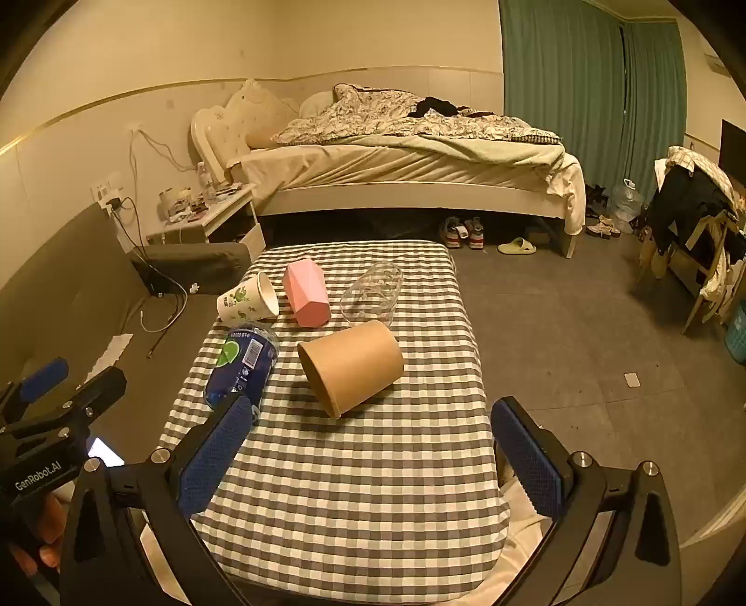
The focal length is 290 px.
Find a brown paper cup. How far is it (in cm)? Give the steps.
Pixel: (353, 365)
Opposite edges: (340, 331), (368, 398)
Size in the image = sqrt((368 - 340)^2 + (398 - 331)^2) = 73 px
Actual size: about 7.3 cm
Depth = focal length * actual size / size in the image = 290 * 7.3 / 73 = 29.0 cm
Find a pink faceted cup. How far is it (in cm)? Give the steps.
Pixel: (304, 294)
Opposite edges: (288, 298), (326, 289)
Size in the image = sqrt((326 - 288)^2 + (298 - 289)^2) = 39 px
Actual size: about 5.6 cm
Depth = focal length * actual size / size in the image = 290 * 5.6 / 39 = 41.6 cm
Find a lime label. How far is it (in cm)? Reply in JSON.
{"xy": [243, 362], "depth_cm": 28.8}
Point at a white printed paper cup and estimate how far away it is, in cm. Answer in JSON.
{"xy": [248, 299], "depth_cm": 38.3}
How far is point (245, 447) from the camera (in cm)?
27.5
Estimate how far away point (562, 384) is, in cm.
84.8
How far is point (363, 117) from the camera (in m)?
1.499
